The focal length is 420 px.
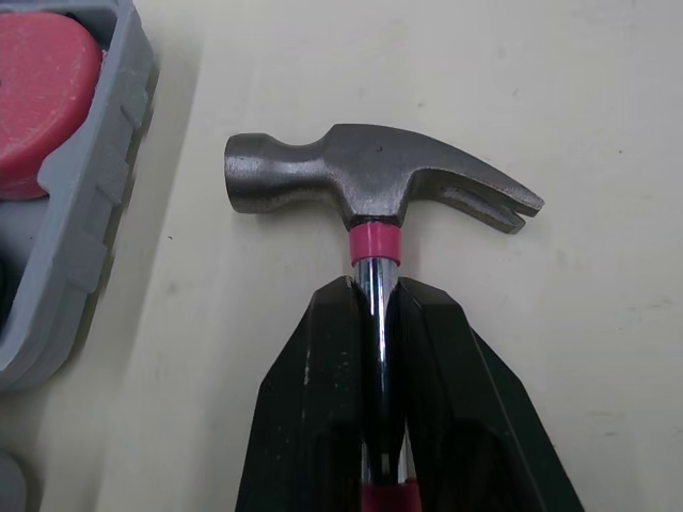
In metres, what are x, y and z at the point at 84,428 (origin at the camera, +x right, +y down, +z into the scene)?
(-0.059, 0.039, 0.096)

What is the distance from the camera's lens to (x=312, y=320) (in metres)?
0.08

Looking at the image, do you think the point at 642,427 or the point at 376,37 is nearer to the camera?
the point at 642,427

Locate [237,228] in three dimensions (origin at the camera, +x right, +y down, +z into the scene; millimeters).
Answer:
(-28, -8, 111)

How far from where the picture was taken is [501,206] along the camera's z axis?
0.10 m

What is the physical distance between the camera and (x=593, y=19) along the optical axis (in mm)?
124

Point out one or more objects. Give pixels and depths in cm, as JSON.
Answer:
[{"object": "hammer", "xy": [374, 181], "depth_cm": 9.8}]

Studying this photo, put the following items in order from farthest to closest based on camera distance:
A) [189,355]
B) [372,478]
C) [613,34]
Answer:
[613,34] > [189,355] > [372,478]

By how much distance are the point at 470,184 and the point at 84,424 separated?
0.351ft

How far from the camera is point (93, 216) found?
0.344 ft

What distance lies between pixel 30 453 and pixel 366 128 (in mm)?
110

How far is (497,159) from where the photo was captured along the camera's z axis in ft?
0.36

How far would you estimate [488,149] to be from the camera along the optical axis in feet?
0.37

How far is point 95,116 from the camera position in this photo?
10.8cm

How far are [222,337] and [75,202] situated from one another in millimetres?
48

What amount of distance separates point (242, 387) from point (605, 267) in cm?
9.0

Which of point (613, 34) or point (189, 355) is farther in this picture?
point (613, 34)

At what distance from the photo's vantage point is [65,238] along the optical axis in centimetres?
9.6
